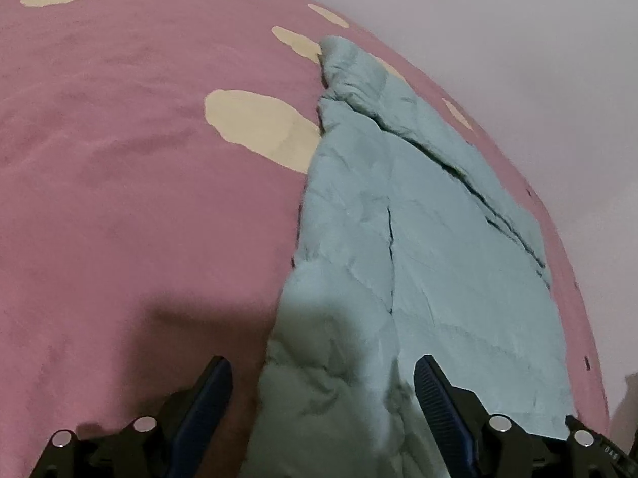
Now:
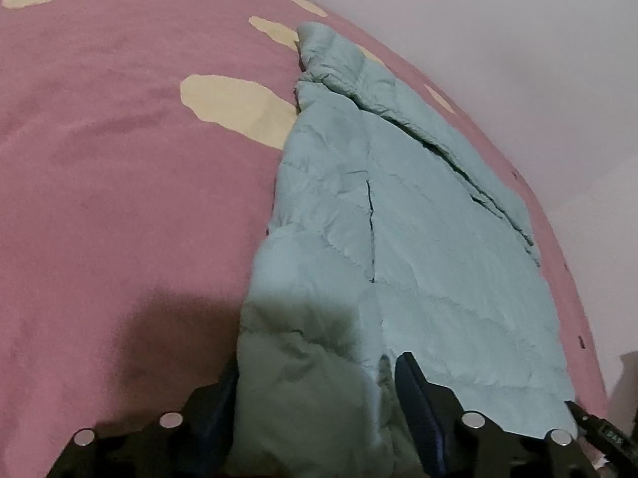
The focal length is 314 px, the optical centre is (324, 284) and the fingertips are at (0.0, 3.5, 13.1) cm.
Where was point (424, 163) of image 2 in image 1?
[442, 187]
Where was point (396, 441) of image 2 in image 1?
[406, 466]
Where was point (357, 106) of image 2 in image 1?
[380, 127]
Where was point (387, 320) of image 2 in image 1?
[403, 350]
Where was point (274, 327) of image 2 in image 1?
[299, 361]
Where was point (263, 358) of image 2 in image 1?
[287, 391]
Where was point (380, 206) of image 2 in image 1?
[400, 234]
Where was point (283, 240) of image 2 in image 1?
[310, 274]
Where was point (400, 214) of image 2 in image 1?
[419, 242]
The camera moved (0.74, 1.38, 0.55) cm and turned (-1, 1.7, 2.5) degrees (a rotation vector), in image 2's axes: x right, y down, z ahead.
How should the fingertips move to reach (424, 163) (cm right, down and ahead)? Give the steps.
In image 1: (442, 187)
Lens distortion: too large to triangulate
Depth by eye ~ 29.1 cm
Right of the camera ~ 10.1 cm
Down from the camera ~ -12.2 cm
From the fingertips = (right, down, depth) - fingertips = (10.1, -12.2, 29.1) - (0.0, 3.5, 13.1) = (10.1, -15.7, 16.0) cm
Between the fingers? no
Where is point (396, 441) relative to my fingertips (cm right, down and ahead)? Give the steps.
In image 1: (406, 466)
Lens distortion: too large to triangulate
Depth by eye ~ 11.6 cm
Right of the camera ~ 3.0 cm
Down from the camera ~ 6.5 cm
From the fingertips = (right, down, depth) - fingertips = (3.0, 6.5, 11.6) - (0.0, 3.5, 13.1) = (3.0, 3.0, -1.5) cm
Between the fingers? no
